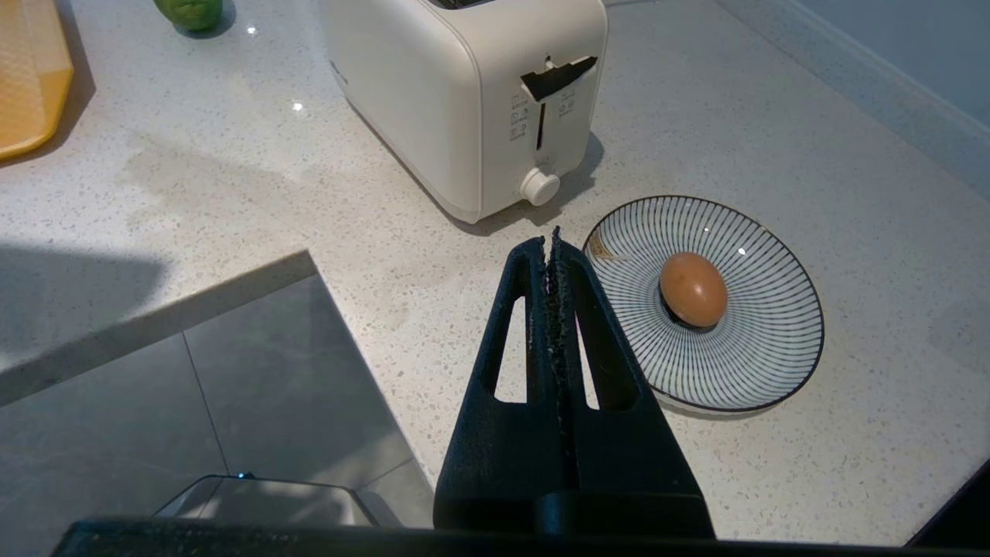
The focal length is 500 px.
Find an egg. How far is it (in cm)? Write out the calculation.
Position in the image: (694, 288)
Opposite edges: (674, 254), (713, 326)
Size in the image = sqrt((713 - 674)**2 + (326 - 254)**2) = 82 px
Real size ~ 5.9 cm
Distance = focal length * real size / size in the image = 500 * 5.9 / 82 = 36.0 cm
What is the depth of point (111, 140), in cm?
43.8
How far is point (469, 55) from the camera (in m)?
0.283
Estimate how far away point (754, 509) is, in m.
0.318
